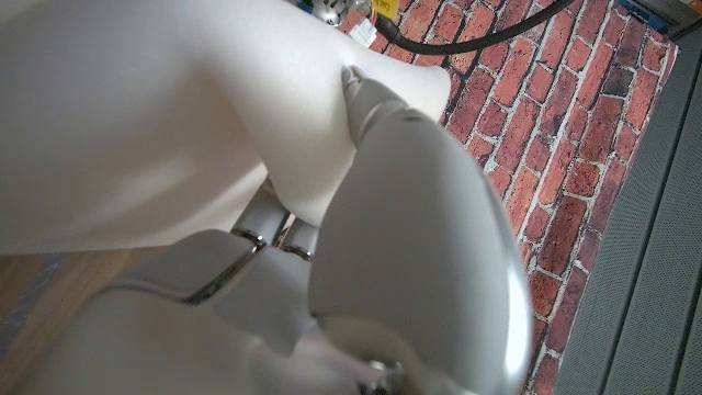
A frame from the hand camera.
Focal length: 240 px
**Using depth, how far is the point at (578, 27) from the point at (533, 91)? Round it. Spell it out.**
twenty-three centimetres

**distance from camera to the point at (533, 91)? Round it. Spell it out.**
sixty-two centimetres

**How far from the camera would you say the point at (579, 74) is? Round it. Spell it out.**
sixty-five centimetres

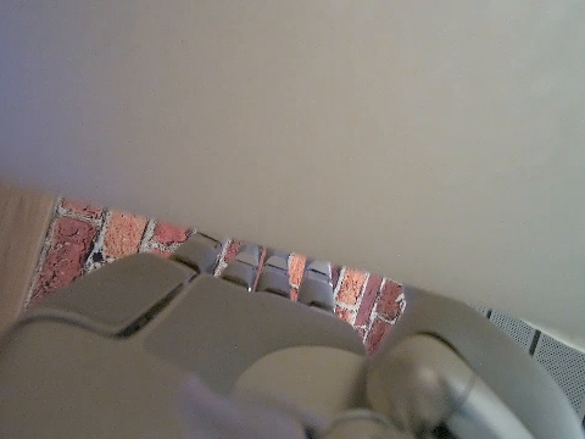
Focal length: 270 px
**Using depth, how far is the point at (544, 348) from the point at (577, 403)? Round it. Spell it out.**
seventeen centimetres

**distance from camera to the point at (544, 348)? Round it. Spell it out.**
ninety-nine centimetres

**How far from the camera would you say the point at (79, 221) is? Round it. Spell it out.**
forty-seven centimetres

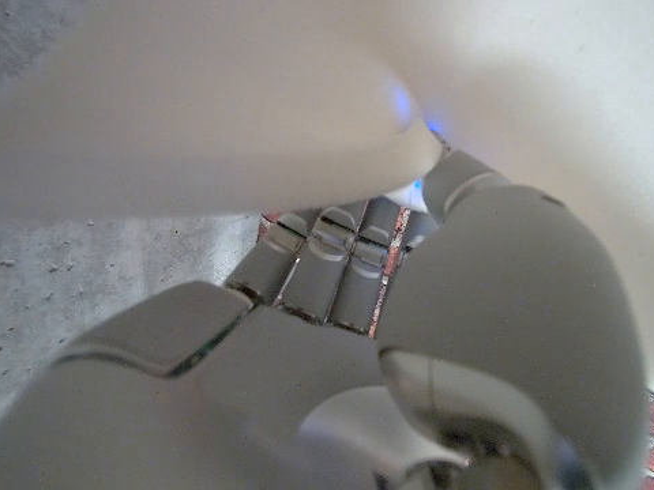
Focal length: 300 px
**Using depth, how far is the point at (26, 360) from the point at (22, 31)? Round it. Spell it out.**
thirty-three centimetres

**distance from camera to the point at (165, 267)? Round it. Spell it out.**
fifty-five centimetres

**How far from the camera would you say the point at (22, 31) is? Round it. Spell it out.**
thirty-one centimetres

